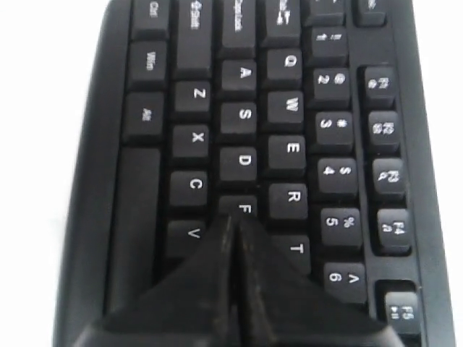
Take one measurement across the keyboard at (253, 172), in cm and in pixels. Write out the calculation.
True span ≈ 14.1 cm
Opposite edges: (75, 172), (433, 173)
Apparent span = √((433 - 75)² + (173 - 172)²) = 358 px
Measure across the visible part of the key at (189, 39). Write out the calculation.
True span ≈ 1.4 cm
Opposite edges: (177, 39), (211, 39)
Apparent span = 211 - 177 = 34 px
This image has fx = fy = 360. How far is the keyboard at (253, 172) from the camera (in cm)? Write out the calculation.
Distance from the camera = focal length × true span / apparent span = 360 × 14.1 / 358 = 14.2 cm
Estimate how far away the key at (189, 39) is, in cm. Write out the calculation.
Distance from the camera = focal length × true span / apparent span = 360 × 1.4 / 34 = 14.8 cm
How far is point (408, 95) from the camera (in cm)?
14.5
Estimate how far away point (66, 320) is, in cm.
13.2
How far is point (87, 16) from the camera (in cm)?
17.8
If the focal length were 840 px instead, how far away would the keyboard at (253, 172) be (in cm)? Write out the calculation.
Distance from the camera = focal length × true span / apparent span = 840 × 14.1 / 358 = 33.1 cm
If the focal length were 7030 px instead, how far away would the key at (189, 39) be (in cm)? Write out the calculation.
Distance from the camera = focal length × true span / apparent span = 7030 × 1.4 / 34 = 289.5 cm
